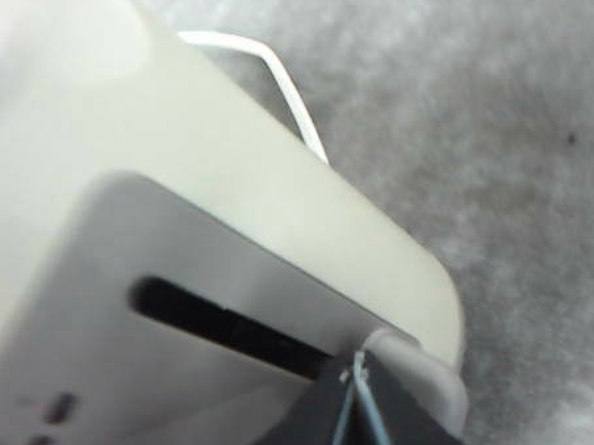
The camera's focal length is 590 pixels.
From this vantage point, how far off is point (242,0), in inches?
16.6 in
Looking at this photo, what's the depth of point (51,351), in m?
0.093 m
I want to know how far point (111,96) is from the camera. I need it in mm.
98 mm
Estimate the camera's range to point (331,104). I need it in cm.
31.4 cm
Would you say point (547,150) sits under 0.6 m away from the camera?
yes
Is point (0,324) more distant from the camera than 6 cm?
yes
